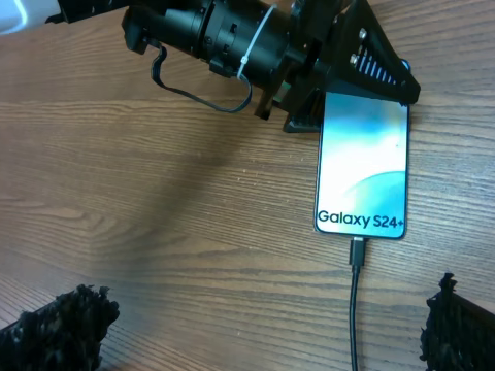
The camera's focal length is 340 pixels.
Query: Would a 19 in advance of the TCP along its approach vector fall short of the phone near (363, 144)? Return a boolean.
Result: False
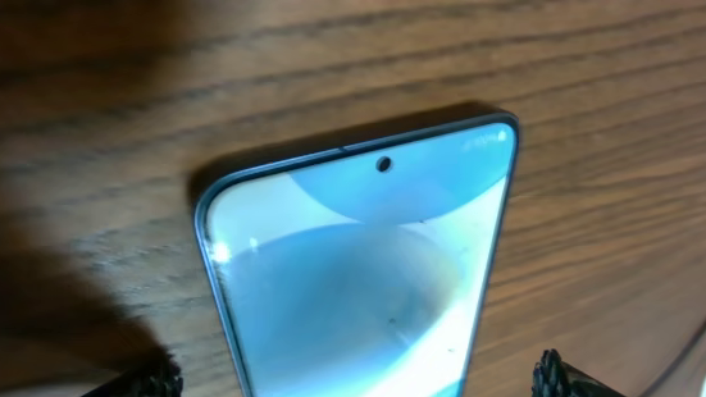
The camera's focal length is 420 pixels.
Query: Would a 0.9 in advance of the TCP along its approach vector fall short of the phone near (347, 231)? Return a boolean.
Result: False
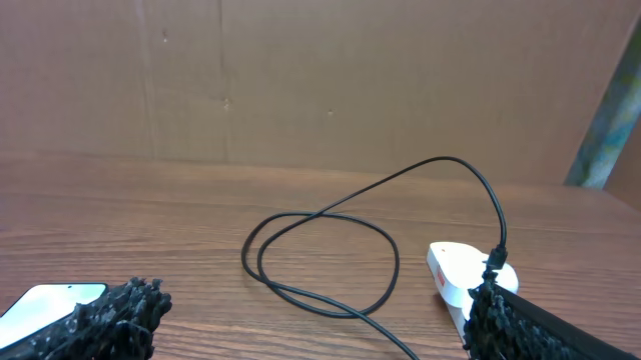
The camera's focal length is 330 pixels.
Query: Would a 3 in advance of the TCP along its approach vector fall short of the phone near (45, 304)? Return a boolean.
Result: True
